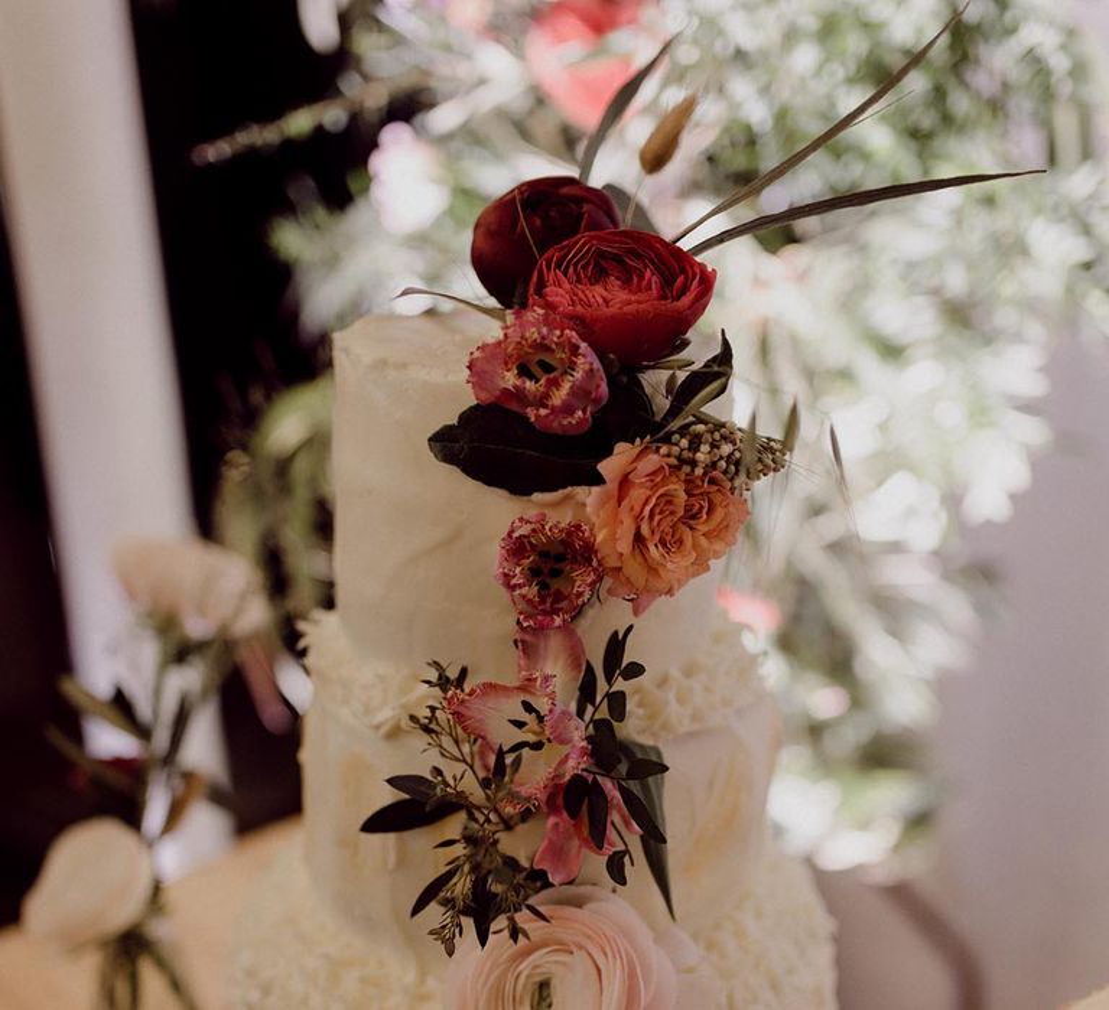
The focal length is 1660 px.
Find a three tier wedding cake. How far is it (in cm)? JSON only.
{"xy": [548, 635], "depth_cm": 55.6}
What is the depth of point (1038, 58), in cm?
82.5
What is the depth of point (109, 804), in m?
0.836
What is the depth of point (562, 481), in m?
0.561
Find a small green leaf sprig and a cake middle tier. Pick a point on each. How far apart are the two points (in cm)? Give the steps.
Small green leaf sprig: at (500, 808), depth ≈ 55.9 cm
Cake middle tier: at (662, 713), depth ≈ 63.9 cm
Offset in the image plane ≈ 6.4 cm
Depth offset = 63.9 − 55.9 = 8.0 cm
Distance = √(offset in the image plane² + depth offset²) = √(6.4² + 8.0²) = 10.2 cm
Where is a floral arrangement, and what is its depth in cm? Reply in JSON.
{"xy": [630, 541], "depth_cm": 53.3}
